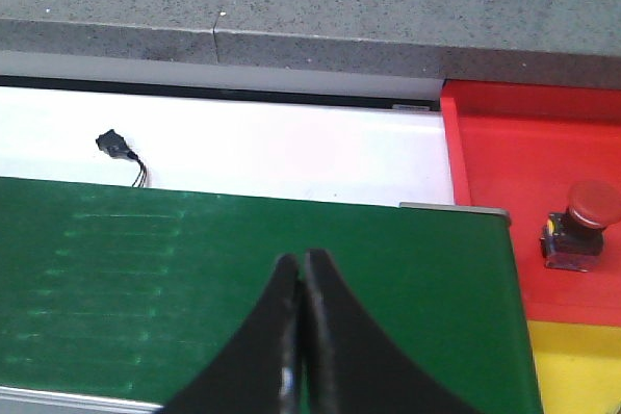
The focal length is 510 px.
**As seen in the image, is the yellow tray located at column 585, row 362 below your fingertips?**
yes

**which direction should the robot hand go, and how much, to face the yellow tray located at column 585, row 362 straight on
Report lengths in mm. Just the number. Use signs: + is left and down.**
[-197, +191]

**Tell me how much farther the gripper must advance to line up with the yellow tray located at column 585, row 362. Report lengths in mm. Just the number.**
182

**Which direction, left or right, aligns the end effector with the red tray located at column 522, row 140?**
right

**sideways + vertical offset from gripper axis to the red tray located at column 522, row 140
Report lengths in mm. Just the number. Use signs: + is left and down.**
[-215, +92]

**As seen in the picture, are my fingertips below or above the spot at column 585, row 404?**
above

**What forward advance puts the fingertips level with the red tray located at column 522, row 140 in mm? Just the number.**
367

